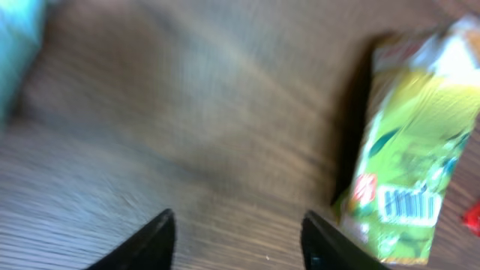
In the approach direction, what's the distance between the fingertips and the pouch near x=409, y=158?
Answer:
2.1 inches
